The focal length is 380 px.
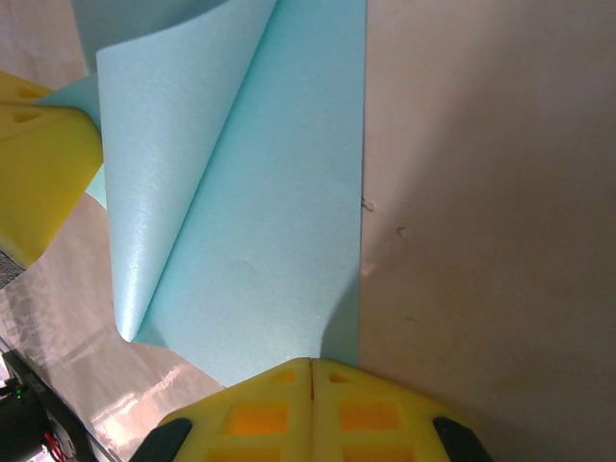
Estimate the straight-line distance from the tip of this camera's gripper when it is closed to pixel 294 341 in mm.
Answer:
10

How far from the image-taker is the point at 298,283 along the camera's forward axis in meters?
0.088

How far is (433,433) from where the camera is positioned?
59 mm

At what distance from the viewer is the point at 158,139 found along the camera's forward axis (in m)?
0.086

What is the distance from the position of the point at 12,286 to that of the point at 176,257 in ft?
0.938

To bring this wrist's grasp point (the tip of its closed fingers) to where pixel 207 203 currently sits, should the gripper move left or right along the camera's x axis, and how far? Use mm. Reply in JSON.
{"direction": "left", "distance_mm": 27}

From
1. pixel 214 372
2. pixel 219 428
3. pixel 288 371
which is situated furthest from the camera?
pixel 214 372

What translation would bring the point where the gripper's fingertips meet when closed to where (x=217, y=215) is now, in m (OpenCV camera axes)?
(-0.024, -0.041, 0.005)

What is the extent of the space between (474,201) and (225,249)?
0.065 metres

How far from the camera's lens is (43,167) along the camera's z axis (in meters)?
0.091

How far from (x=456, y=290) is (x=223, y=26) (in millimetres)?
64

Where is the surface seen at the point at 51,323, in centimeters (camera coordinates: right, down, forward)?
(-18.0, 6.2, 26.3)

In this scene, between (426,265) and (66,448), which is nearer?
(426,265)

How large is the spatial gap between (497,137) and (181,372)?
5.39 inches

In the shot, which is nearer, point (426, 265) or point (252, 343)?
point (426, 265)

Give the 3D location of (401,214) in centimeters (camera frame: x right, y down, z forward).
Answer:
(1.6, -0.4, 6.6)

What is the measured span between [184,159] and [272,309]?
43 millimetres

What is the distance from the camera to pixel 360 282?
0.077m

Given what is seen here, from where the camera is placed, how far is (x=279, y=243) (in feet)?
0.288

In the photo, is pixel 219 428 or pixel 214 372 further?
pixel 214 372

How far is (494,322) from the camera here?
61 mm

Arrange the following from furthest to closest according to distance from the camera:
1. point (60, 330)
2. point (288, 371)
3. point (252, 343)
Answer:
point (60, 330), point (252, 343), point (288, 371)

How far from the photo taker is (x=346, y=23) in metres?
0.062

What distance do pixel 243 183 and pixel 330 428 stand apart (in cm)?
5.5

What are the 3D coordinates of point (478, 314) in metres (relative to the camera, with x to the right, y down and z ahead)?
(0.028, 0.013, 0.063)

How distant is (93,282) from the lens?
178 millimetres

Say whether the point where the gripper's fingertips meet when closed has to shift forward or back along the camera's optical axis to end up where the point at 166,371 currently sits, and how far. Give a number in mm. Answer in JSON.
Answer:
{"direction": "forward", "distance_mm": 61}
